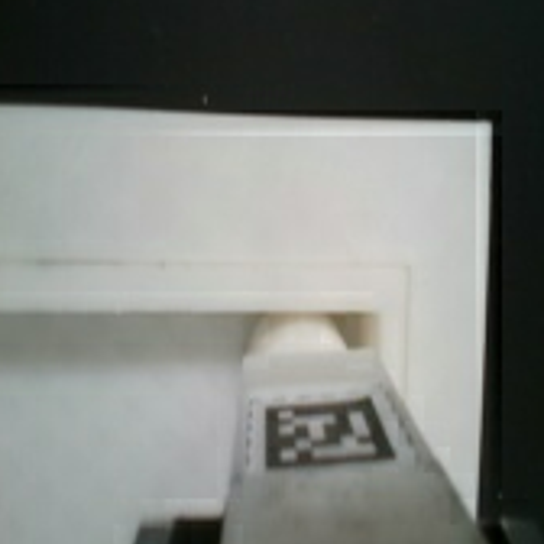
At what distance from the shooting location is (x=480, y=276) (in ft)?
0.426

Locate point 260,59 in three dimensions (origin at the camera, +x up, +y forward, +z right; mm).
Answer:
(35, 150, -3)

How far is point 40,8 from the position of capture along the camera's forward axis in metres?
0.146

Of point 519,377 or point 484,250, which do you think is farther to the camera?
point 519,377

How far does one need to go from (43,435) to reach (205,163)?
0.240ft

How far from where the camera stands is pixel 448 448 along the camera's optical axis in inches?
5.24

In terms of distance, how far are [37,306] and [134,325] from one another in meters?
0.032

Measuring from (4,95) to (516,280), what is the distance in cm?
15.6

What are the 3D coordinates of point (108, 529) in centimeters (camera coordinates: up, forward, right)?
(-4.4, 15.9, -5.0)

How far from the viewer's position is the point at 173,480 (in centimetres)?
15.8

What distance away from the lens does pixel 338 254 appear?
128 mm

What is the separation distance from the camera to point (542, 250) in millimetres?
160

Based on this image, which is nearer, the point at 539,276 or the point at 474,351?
the point at 474,351

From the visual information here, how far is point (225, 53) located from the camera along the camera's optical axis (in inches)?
5.89

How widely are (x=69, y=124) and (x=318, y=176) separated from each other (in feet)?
0.193

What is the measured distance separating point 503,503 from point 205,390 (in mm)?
101

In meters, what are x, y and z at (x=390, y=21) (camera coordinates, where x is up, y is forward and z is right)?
(0.042, 0.151, 0.035)

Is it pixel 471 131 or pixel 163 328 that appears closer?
pixel 471 131

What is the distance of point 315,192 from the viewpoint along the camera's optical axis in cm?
12.6

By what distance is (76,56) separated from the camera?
0.484 feet
